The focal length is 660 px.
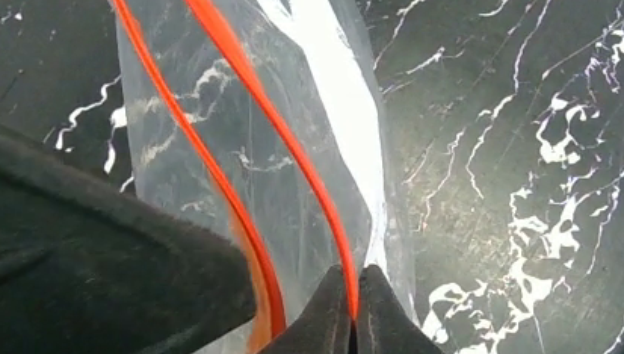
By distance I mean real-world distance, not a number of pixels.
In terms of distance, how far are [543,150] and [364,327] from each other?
31.5 centimetres

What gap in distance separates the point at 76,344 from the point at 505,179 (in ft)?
1.09

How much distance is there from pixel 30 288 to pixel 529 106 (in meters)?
0.35

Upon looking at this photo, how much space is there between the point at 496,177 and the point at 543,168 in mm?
30

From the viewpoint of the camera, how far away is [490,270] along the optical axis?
1.259ft

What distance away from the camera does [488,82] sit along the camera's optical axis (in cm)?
39.2

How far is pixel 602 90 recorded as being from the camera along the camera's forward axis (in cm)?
39.1

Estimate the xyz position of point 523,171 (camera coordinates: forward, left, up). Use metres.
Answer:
(0.388, -0.128, 0.003)

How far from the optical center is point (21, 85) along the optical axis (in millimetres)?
396

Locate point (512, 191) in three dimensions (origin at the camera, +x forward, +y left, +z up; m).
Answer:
(0.387, -0.122, -0.009)

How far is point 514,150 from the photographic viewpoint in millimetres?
389

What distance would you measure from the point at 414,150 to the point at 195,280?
301 mm

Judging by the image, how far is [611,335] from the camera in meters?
0.38

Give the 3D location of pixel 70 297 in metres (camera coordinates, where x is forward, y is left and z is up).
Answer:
(0.091, 0.032, -0.016)

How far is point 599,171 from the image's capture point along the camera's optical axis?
1.271 feet

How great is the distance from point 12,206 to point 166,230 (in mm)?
21

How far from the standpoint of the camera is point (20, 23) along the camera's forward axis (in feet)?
1.31

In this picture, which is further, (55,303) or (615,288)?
(615,288)

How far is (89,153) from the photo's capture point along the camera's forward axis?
393 mm
